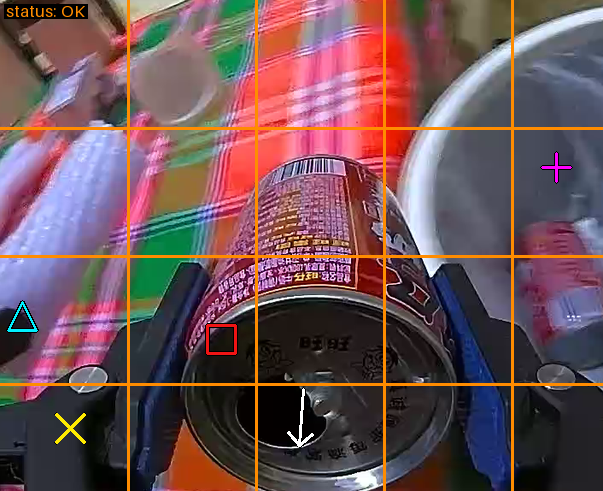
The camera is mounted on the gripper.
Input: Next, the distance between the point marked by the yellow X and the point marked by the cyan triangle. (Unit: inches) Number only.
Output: 5.0
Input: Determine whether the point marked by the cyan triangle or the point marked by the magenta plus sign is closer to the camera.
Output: point marked by the cyan triangle
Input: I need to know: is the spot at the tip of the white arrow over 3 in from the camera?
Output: yes
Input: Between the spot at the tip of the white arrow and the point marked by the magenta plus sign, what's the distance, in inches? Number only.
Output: 10.9
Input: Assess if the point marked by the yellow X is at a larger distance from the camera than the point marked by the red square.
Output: no
